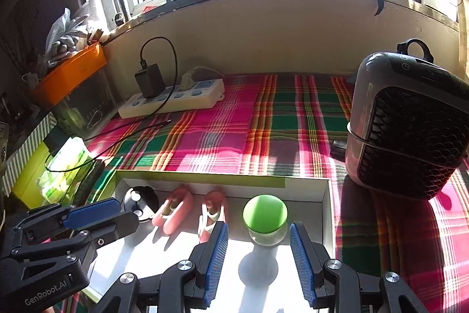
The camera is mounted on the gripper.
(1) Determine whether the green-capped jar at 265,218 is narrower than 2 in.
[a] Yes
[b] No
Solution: a
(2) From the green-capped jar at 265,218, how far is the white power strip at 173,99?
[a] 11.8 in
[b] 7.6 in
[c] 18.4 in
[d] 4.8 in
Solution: a
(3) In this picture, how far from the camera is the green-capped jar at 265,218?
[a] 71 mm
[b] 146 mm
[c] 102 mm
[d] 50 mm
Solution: b
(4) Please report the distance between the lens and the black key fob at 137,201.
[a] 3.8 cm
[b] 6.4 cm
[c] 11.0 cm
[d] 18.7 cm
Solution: d
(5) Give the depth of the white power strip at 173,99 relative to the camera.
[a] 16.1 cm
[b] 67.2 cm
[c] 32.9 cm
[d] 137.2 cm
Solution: c
